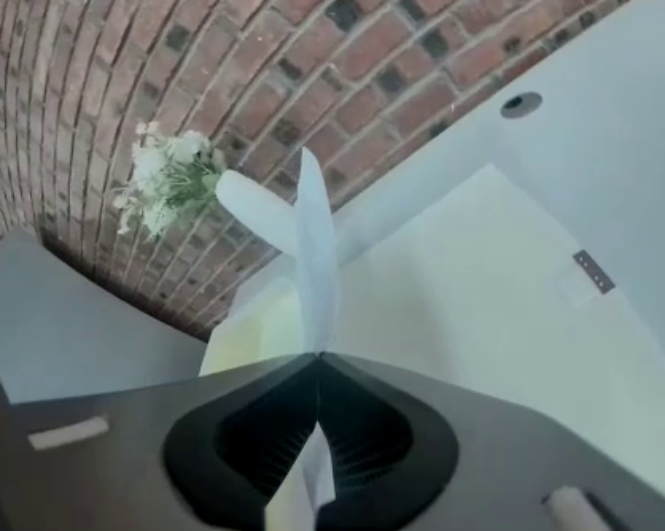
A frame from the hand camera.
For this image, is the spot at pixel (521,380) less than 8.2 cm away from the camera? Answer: No.
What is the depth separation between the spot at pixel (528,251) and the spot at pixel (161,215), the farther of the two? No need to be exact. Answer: 15 cm.
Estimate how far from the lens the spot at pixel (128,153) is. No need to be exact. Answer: 36 cm.
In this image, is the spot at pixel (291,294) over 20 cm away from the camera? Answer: Yes.
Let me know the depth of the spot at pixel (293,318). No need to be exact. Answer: 37 cm.
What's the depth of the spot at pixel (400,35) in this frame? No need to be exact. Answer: 24 cm.
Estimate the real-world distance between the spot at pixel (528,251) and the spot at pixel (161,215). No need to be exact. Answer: 46 cm.
